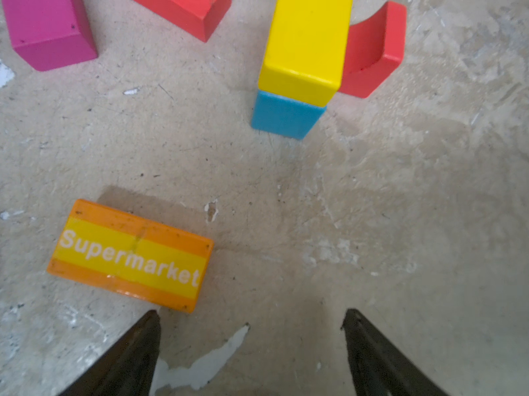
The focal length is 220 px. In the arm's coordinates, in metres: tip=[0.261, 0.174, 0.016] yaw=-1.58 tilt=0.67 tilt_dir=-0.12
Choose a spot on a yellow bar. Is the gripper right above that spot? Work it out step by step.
Yellow bar: pixel (302, 68)
Going straight down, the gripper lands at: (247, 317)
Offset right in the image ≈ 0.015 m
Offset up in the image ≈ 0.087 m
Image right, in the arm's axes = (cos(yaw), sin(yaw)) = (cos(-1.58), sin(-1.58)) = (-0.009, -1.000)
Image up, in the arm's axes = (-sin(yaw), cos(yaw)) = (1.000, -0.009)
Move = offset right × image right + offset up × image up = 0.015 × (-0.009, -1.000) + 0.087 × (1.000, -0.009) = (0.087, -0.016) m
New position = tip + move = (0.261, 0.174) + (0.087, -0.016) = (0.348, 0.158) m
Length of the move = √(0.087² + (-0.016)²) = 0.088 m
Lined up (within 0.02 m)? 0.088 ≥ 0.02, so no
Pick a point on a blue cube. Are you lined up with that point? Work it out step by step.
Blue cube: pixel (282, 116)
Going straight down, the gripper lands at: (247, 317)
Offset right in the image ≈ 0.014 m
Offset up in the image ≈ 0.084 m
Image right, in the arm's axes = (cos(yaw), sin(yaw)) = (cos(-1.58), sin(-1.58)) = (-0.009, -1.000)
Image up, in the arm's axes = (-sin(yaw), cos(yaw)) = (1.000, -0.009)
Move = offset right × image right + offset up × image up = 0.014 × (-0.009, -1.000) + 0.084 × (1.000, -0.009) = (0.084, -0.015) m
New position = tip + move = (0.261, 0.174) + (0.084, -0.015) = (0.345, 0.159) m
Length of the move = √(0.084² + (-0.015)²) = 0.085 m
Lined up (within 0.02 m)? 0.085 ≥ 0.02, so no
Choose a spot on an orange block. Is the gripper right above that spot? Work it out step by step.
Orange block: pixel (119, 252)
Going straight down, the gripper lands at: (247, 317)
Offset right in the image ≈ -0.052 m
Offset up in the image ≈ 0.028 m
Image right, in the arm's axes = (cos(yaw), sin(yaw)) = (cos(-1.58), sin(-1.58)) = (-0.009, -1.000)
Image up, in the arm's axes = (-sin(yaw), cos(yaw)) = (1.000, -0.009)
Move = offset right × image right + offset up × image up = -0.052 × (-0.009, -1.000) + 0.028 × (1.000, -0.009) = (0.028, 0.052) m
New position = tip + move = (0.261, 0.174) + (0.028, 0.052) = (0.289, 0.226) m
Length of the move = √(0.028² + 0.052²) = 0.059 m
Lined up (within 0.02 m)? 0.059 ≥ 0.02, so no
